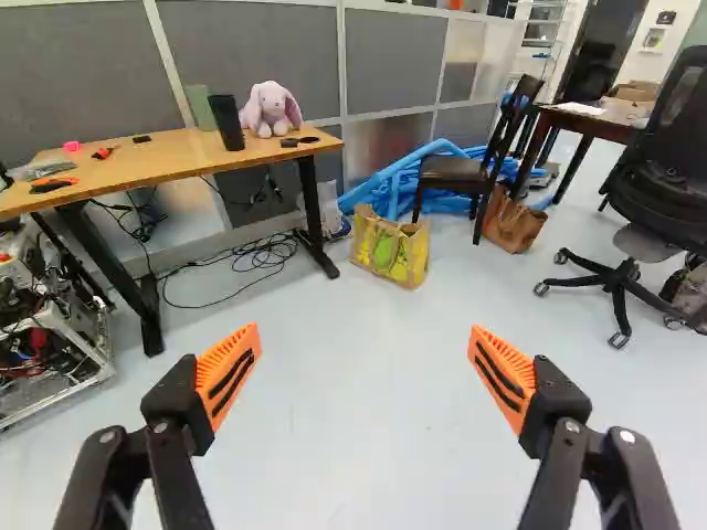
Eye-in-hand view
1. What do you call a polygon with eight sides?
A polygon with eight sides is called an octagon.
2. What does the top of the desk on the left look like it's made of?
It looks like it's made of wood.
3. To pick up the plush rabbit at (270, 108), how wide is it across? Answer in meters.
0.22
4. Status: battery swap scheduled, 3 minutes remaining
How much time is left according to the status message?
3 minutes
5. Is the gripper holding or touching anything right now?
No, its orange fingers are open and there is nothing between them.
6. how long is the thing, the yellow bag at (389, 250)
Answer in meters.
0.47
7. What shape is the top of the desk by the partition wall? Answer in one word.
Rectangular
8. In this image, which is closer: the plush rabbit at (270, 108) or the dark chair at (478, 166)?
plush rabbit
